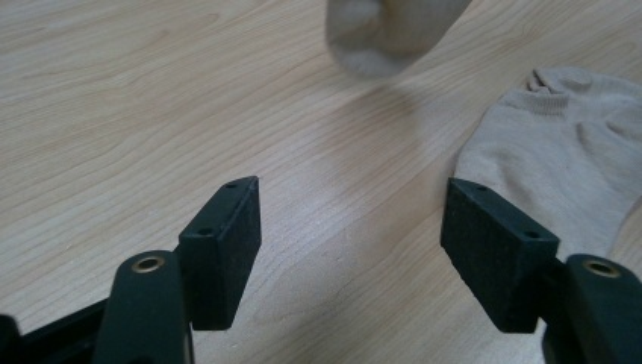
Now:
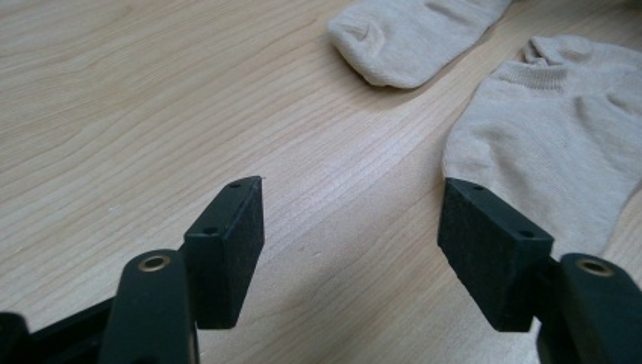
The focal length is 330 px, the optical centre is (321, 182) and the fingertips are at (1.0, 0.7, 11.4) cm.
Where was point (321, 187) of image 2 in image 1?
[343, 198]
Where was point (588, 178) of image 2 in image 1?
[588, 197]
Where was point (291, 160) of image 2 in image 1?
[314, 173]
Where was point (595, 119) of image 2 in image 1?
[595, 143]
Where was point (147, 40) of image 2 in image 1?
[182, 61]
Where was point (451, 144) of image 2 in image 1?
[462, 162]
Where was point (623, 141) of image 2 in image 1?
[620, 164]
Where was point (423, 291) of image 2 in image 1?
[436, 296]
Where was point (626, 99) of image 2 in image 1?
[623, 126]
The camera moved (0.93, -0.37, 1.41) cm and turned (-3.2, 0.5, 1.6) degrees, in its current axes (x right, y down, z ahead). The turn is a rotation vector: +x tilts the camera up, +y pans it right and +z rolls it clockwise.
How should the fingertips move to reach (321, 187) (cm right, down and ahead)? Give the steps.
Match in image 1: (343, 198)
Lens distortion: small
Without the rotation = (343, 198) rotated by (3.2, -0.5, -1.6) degrees = (340, 179)
Disparity in x = 340 - 321 = 19 px
Pixels from centre = 340 - 321 = 19 px
Depth = (focal length × move right - pixels from centre × move ahead) / disparity = (330 × 0.93 - 19 × 1.41) / 19 = (306.9 - 26.79) / 19 = 280.11 / 19 = 14.7 cm
Right of the camera = (x - centre x) × depth / focal length = (321 - 321) × 14.7 / 330 = 0.0 cm
Down from the camera = (y - centre y) × depth / focal length = (187 - 182) × 14.7 / 330 = 0.2 cm
Offset = (right, down, depth) - fingertips = (0.0, 0.2, 14.7) - (1.0, 0.7, 11.4) = (-1.0, -0.5, 3.3) cm
Is that point where the fingertips would close? no
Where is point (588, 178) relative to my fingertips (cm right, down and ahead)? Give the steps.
Match in image 1: (588, 197)
Lens distortion: small
Without the rotation = (588, 197) rotated by (3.2, -0.5, -1.6) degrees = (583, 171)
Disparity in y = 171 - 178 = -7 px, too small to triangulate
Depth ≈ 14.9 cm
Right of the camera = (x - centre x) × depth / focal length = (588 - 321) × 14.9 / 330 = 12.1 cm
Down from the camera = (y - centre y) × depth / focal length = (178 - 182) × 14.9 / 330 = -0.2 cm
Offset = (right, down, depth) - fingertips = (12.1, -0.2, 14.9) - (1.0, 0.7, 11.4) = (11.1, -0.9, 3.5) cm
Is that point where the fingertips would close? no
